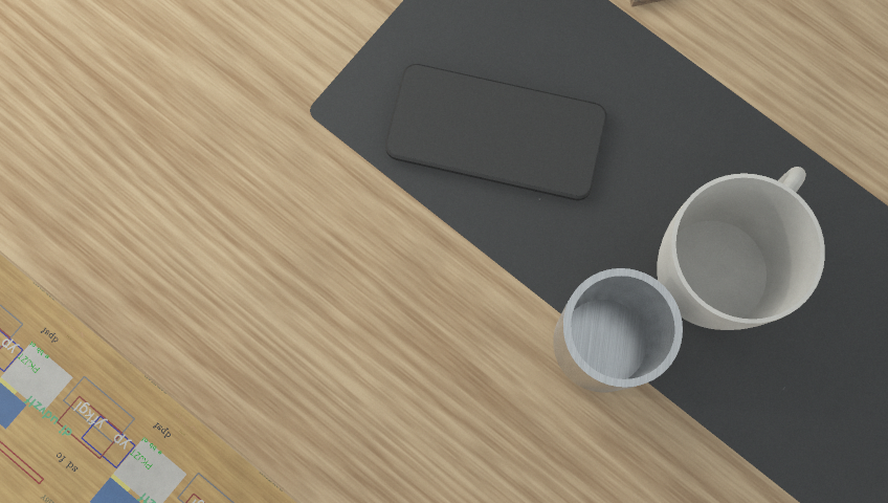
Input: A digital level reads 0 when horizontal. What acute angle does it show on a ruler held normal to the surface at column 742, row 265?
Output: approx. 90°
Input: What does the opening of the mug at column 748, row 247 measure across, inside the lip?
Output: approx. 8.7 centimetres
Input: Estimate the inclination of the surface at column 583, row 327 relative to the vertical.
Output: approx. 90°
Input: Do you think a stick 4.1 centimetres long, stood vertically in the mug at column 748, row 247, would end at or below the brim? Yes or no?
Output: yes
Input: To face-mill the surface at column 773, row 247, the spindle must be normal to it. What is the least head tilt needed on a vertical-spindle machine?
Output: approx. 81°
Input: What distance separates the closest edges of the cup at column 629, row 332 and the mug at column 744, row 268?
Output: approx. 0.8 centimetres
